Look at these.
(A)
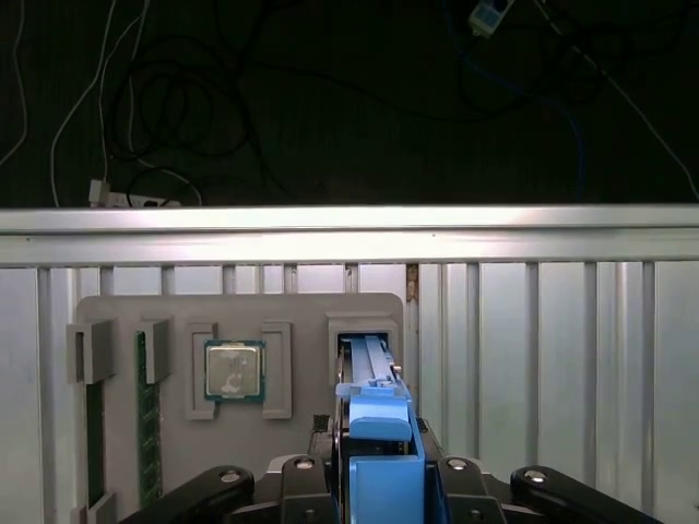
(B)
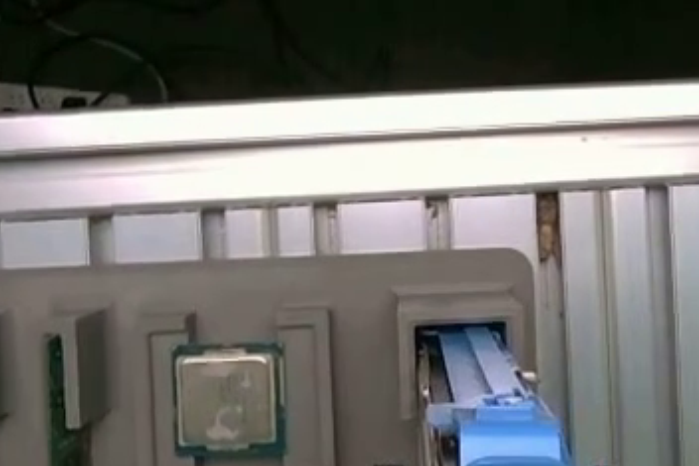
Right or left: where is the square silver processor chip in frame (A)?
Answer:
left
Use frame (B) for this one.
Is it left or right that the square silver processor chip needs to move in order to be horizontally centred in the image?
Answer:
right
